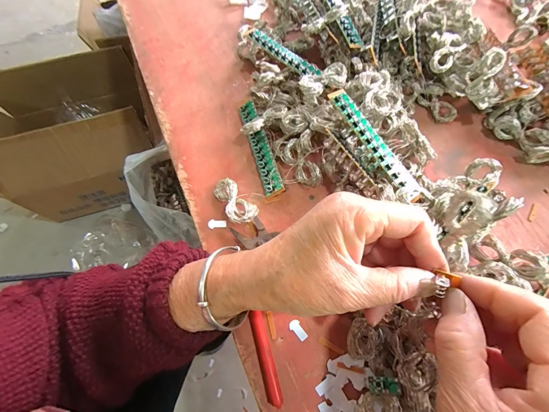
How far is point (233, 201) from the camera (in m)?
0.268
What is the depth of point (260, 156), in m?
0.301
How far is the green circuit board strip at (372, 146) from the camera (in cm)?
26.1
